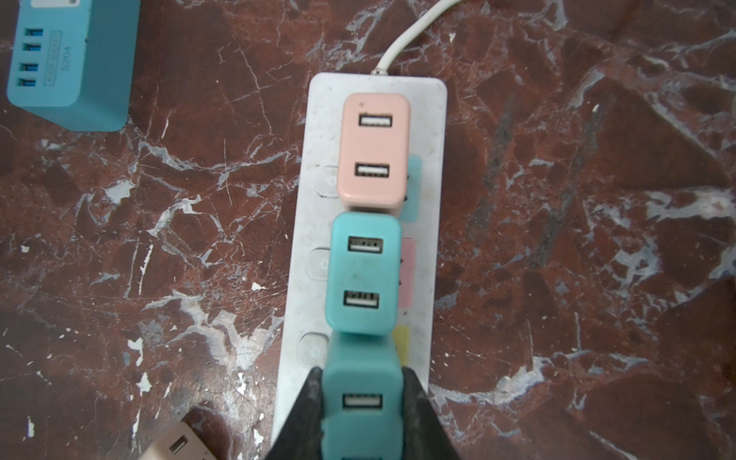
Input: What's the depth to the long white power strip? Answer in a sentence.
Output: In this image, the depth of the long white power strip is roughly 0.14 m.
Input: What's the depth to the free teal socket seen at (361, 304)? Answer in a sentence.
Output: In this image, the depth of the free teal socket seen at (361, 304) is roughly 0.09 m.
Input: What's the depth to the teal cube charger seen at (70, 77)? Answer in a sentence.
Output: In this image, the depth of the teal cube charger seen at (70, 77) is roughly 0.16 m.
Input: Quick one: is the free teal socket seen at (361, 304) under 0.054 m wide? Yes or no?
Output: Yes.
